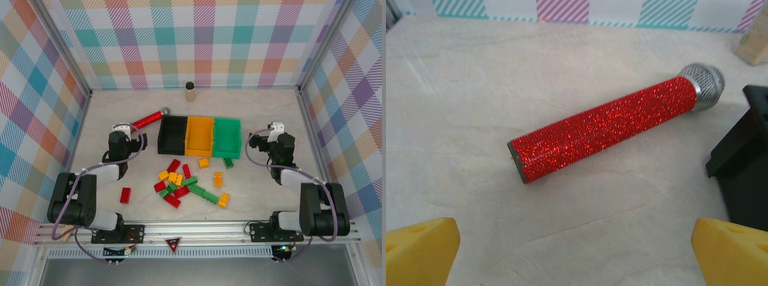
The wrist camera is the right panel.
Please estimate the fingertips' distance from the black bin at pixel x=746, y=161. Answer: About 6.1 inches from the black bin at pixel x=746, y=161.
